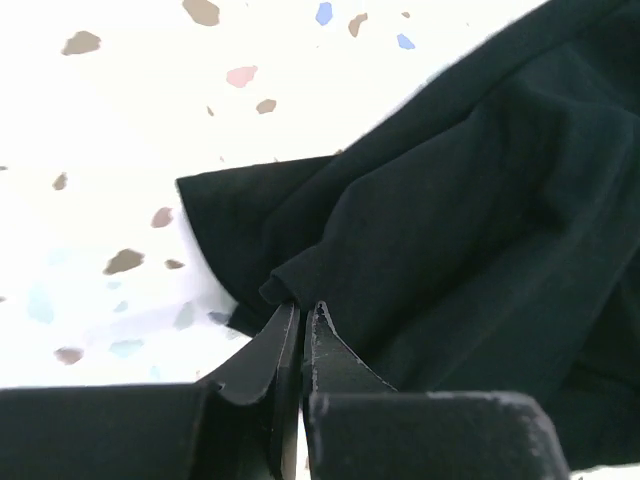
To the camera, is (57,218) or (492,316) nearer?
(57,218)

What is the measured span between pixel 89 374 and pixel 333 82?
208 millimetres

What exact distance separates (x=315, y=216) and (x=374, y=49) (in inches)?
4.49

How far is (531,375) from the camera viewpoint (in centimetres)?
24.3

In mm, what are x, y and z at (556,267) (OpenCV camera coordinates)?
(142, 15, 238)

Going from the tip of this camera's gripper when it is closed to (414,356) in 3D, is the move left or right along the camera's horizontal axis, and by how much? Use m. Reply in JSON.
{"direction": "right", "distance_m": 0.058}

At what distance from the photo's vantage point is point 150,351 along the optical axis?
203 mm

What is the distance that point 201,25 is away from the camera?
205mm

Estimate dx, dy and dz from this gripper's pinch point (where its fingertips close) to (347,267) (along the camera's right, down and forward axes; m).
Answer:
(0.019, -0.011, 0.060)

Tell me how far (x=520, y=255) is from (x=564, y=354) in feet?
0.252

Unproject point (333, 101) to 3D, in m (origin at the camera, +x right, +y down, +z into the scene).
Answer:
(0.004, -0.085, 0.235)

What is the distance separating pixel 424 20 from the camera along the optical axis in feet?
0.838

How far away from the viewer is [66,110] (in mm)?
185

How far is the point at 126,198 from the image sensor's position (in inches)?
7.72

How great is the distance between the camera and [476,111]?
0.246 metres

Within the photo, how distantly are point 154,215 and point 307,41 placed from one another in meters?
0.132

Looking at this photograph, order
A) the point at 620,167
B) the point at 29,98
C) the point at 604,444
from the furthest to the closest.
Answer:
the point at 604,444 → the point at 620,167 → the point at 29,98

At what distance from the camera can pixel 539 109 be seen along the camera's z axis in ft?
0.788

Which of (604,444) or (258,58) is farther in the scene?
(604,444)

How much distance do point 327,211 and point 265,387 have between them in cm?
16.0

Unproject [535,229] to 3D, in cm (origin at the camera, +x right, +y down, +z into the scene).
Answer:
(12.9, -0.8, 23.9)

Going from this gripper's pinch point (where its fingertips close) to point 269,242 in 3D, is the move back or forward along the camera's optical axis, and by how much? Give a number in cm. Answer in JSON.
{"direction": "forward", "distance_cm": 7.0}

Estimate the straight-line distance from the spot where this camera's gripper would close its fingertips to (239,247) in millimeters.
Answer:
81

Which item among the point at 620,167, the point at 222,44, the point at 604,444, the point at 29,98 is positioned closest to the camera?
the point at 29,98

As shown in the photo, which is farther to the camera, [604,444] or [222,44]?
[604,444]

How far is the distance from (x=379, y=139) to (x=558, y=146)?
10.9 centimetres

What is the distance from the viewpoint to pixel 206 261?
21.1 centimetres
